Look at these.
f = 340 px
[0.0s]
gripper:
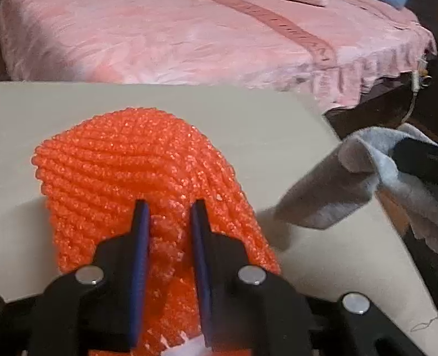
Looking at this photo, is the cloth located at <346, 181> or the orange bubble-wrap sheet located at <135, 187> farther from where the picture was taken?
The cloth.
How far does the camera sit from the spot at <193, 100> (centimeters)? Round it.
46 centimetres.
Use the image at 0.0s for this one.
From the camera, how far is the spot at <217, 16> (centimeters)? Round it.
95 centimetres.
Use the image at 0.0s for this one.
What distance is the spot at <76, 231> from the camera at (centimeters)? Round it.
14 centimetres.
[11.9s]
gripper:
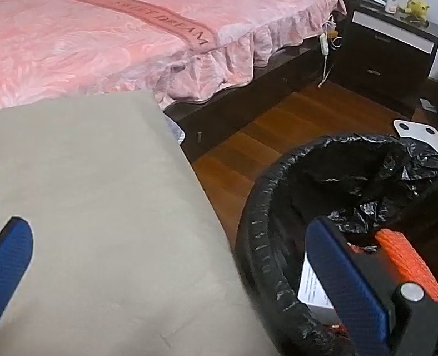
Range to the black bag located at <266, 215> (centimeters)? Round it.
34 centimetres.
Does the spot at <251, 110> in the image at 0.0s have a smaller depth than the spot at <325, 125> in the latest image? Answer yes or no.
Yes.
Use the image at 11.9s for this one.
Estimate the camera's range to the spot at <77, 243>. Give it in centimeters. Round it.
31 centimetres.
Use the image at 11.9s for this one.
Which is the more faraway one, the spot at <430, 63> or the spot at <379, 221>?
The spot at <430, 63>.
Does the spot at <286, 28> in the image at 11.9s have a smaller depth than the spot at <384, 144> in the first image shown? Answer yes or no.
No.
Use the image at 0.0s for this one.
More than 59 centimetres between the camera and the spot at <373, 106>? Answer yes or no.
Yes.
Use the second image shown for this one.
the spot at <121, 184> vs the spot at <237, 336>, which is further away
The spot at <121, 184>.
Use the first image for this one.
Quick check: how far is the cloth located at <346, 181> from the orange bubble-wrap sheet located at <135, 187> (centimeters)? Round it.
12 centimetres.
